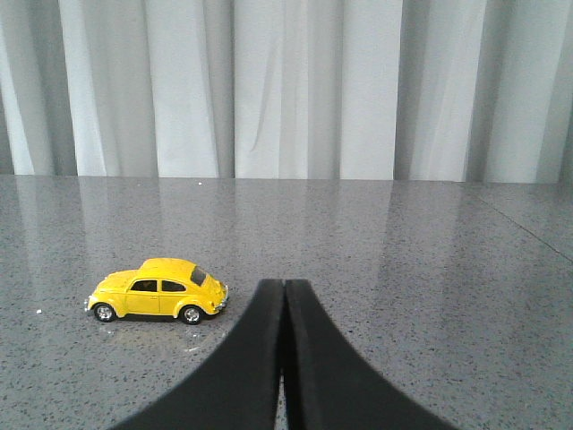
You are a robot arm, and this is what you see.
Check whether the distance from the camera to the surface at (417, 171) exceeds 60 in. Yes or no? No.
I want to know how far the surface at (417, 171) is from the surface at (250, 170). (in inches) 11.7
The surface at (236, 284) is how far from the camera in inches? 16.3
